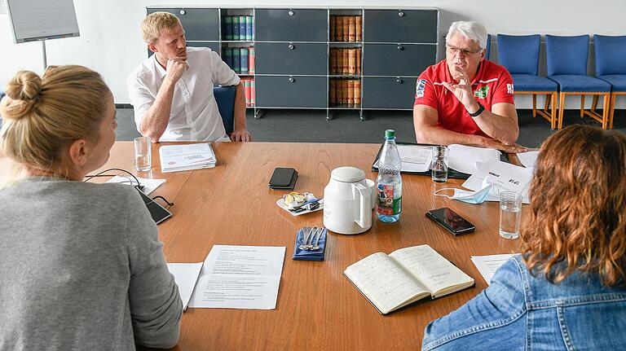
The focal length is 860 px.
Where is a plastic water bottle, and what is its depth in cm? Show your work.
Pixel: (389, 181)
Opposite edges: (388, 221), (390, 129)
Size in the image = √((390 - 388)² + (221 - 129)²) = 92 px
True size ≈ 27.2 cm
Distance = focal length × true size / size in the image = 860 × 27.2 / 92 = 254.3 cm
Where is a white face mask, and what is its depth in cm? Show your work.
Pixel: (468, 194)
Opposite edges: (434, 195), (488, 194)
Size in the image = √((488 - 434)² + (195 - 194)²) = 54 px
True size ≈ 17.0 cm
Distance = focal length × true size / size in the image = 860 × 17.0 / 54 = 270.7 cm
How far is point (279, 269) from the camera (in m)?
2.28
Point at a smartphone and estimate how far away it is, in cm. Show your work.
Pixel: (451, 221)
Opposite edges: (429, 211), (473, 230)
Size in the image = √((473 - 429)² + (230 - 211)²) = 48 px
True size ≈ 14.2 cm
Distance = focal length × true size / size in the image = 860 × 14.2 / 48 = 254.4 cm
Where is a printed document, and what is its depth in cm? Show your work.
Pixel: (240, 278)
Opposite edges: (193, 291), (282, 265)
Size in the image = √((282 - 193)² + (291 - 265)²) = 93 px
True size ≈ 24.2 cm
Distance = focal length × true size / size in the image = 860 × 24.2 / 93 = 223.8 cm
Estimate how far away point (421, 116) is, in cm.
354.4
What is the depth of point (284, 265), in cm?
231.0
